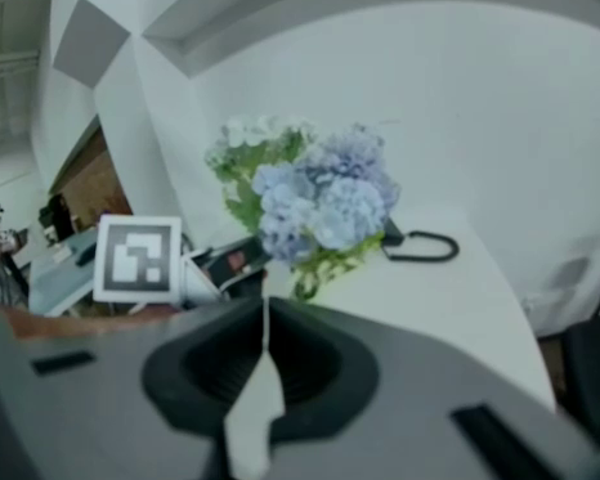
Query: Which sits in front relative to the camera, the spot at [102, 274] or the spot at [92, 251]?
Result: spot at [102, 274]
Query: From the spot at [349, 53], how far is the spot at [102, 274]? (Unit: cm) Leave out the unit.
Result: 58.6
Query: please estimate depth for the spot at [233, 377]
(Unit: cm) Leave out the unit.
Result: 8.5
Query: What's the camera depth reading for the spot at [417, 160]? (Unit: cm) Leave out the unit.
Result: 43.8
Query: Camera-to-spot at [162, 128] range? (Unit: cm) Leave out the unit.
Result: 40.5
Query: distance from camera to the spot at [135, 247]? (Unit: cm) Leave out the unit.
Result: 11.2
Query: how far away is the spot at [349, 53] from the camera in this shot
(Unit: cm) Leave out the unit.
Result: 33.3
